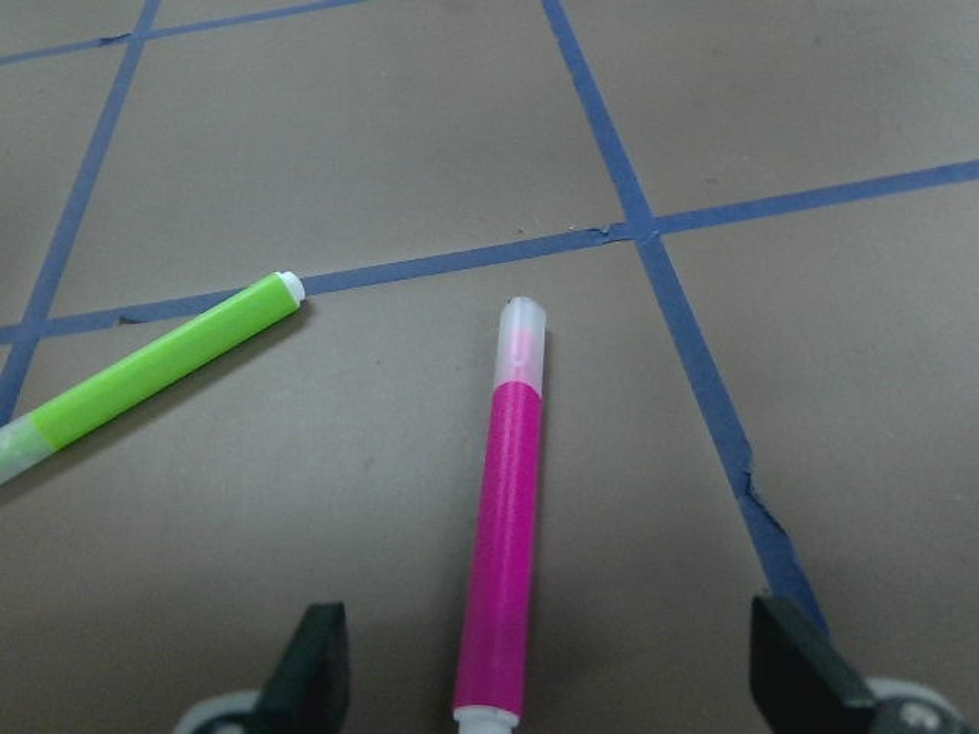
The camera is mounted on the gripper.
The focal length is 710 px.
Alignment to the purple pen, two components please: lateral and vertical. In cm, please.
1.3cm left / 2.1cm down.
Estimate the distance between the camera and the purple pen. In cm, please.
About 16.4cm.
